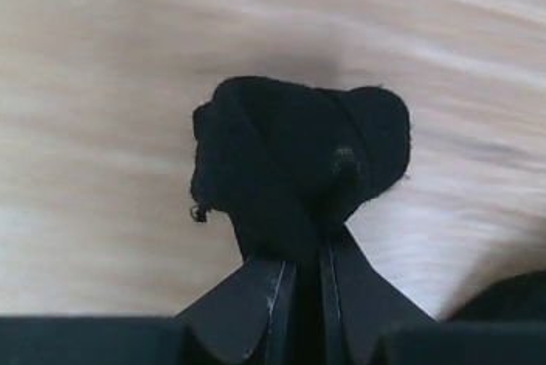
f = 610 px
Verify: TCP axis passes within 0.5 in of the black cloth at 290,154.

No

